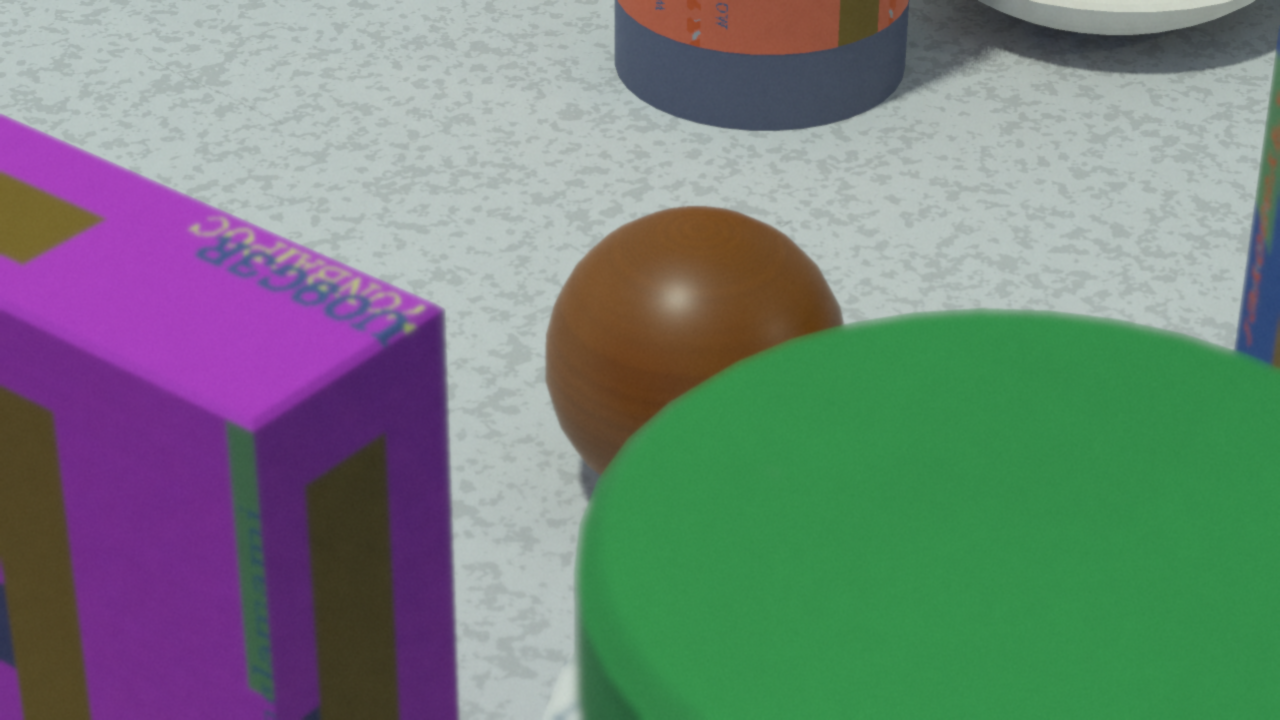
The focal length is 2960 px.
Give the range difference of the spot at (x=808, y=57) relative to the spot at (x=1156, y=369). [mm]
Answer: 287 mm
Give the range difference of the spot at (x=410, y=119) relative to the spot at (x=341, y=540). [mm]
Answer: 214 mm
Give the range difference of the spot at (x=257, y=113) relative to the spot at (x=1187, y=672). [mm]
Answer: 328 mm
What distance separates the spot at (x=83, y=240) from the camera, in mm?
Answer: 316 mm
Tell me the distance between the spot at (x=83, y=240) and the spot at (x=808, y=57). [mm]
Answer: 217 mm
How far do you reckon the spot at (x=341, y=540) is from the spot at (x=410, y=119), in mm?
Answer: 222 mm
